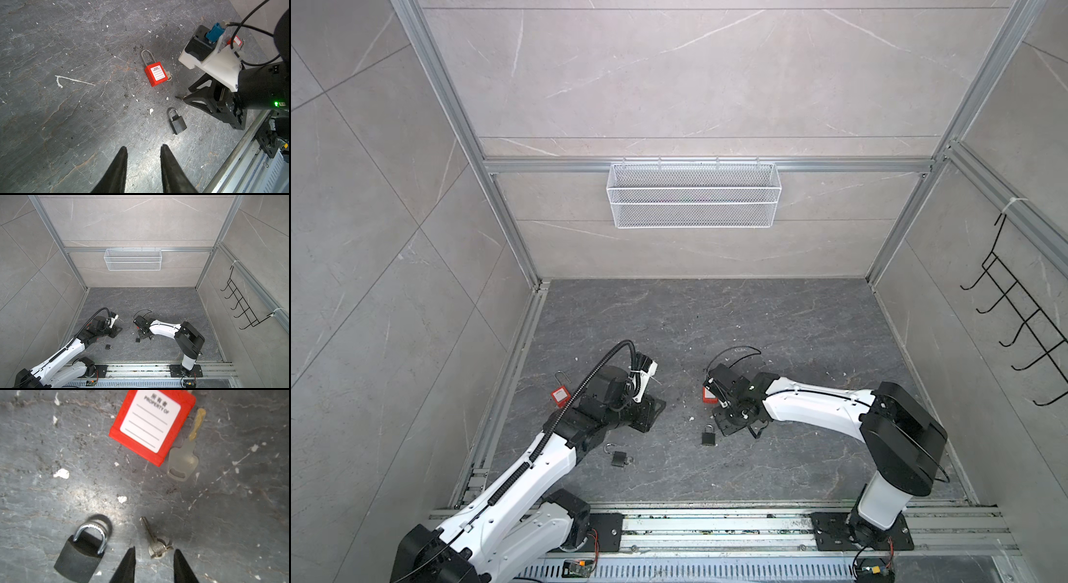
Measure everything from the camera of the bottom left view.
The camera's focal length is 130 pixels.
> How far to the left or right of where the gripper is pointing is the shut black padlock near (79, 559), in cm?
left: 5.9 cm
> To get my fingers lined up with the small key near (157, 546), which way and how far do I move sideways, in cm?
right: 0.4 cm
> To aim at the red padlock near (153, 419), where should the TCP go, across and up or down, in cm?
right: 0.1 cm, up: 8.3 cm
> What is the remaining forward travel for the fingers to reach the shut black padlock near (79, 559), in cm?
0.6 cm
